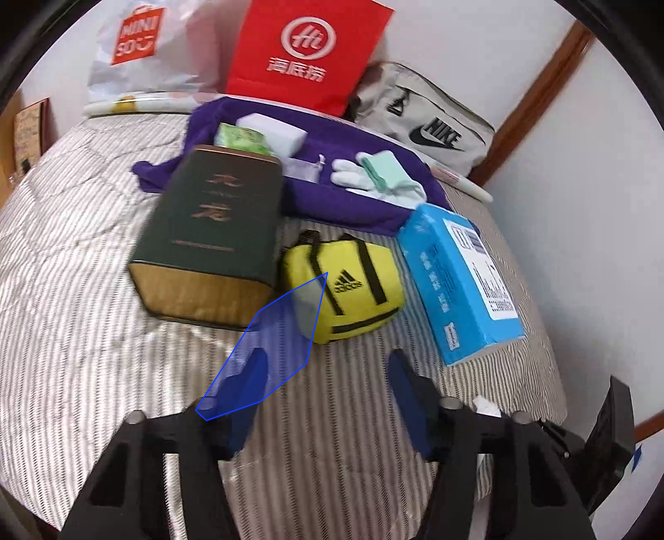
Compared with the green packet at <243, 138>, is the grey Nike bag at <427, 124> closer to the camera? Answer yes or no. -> No
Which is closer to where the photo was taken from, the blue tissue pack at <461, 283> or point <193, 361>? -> point <193, 361>
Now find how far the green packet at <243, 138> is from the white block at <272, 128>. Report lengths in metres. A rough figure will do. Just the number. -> 0.08
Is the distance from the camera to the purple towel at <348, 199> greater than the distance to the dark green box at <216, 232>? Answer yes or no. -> Yes
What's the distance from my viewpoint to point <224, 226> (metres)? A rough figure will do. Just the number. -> 0.12
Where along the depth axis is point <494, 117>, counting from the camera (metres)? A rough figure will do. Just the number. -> 0.50
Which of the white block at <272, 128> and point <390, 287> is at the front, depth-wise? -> point <390, 287>
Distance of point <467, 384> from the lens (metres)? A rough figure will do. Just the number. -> 0.21
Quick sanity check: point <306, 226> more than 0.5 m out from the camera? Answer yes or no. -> No
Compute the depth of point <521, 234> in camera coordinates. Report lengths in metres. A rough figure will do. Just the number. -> 0.54
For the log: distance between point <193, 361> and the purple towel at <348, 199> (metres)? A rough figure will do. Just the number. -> 0.19
